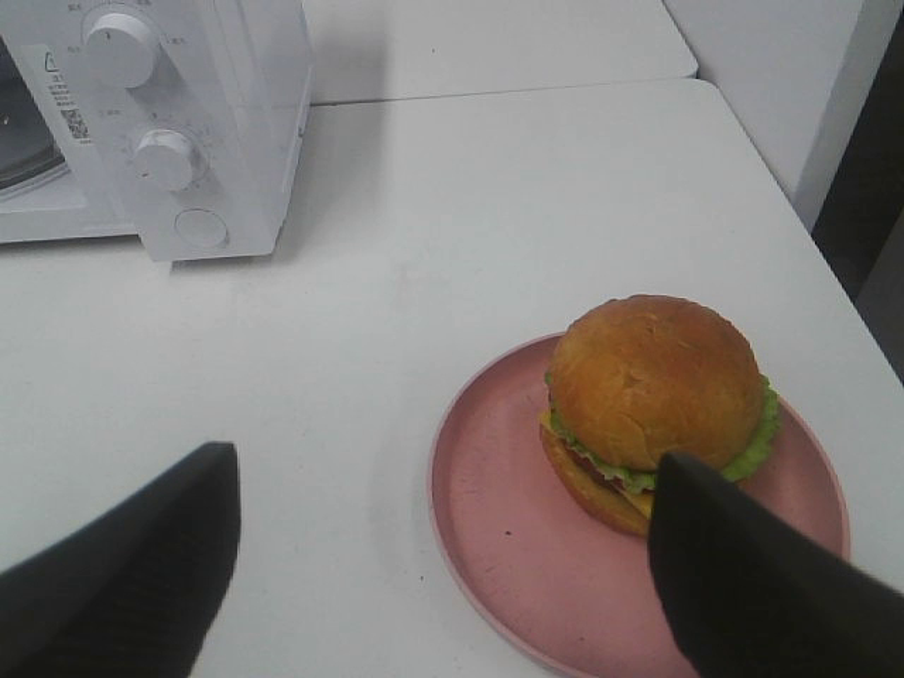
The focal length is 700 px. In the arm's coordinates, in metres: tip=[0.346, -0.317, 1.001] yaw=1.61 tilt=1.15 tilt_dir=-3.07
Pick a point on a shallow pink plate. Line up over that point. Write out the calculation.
Shallow pink plate: pixel (523, 564)
Where the gripper would land: below the picture
Error right in the picture ≈ 0.025 m
Error up in the picture ≈ 0.103 m
Picture right, in the arm's axes = (cos(yaw), sin(yaw)) = (cos(1.61), sin(1.61)) = (-0.039, 0.999)
Picture up, in the arm's axes = (-sin(yaw), cos(yaw)) = (-0.999, -0.039)
Move = error right × picture right + error up × picture up = 0.025 × (-0.039, 0.999) + 0.103 × (-0.999, -0.039) = (-0.104, 0.021) m
Target = tip + move = (0.346, -0.317) + (-0.104, 0.021) = (0.242, -0.296) m
Length of the move = √((-0.104)² + 0.021²) = 0.106 m
Lined up before moving (within 0.02 m)? 0.106 ≥ 0.02, so no
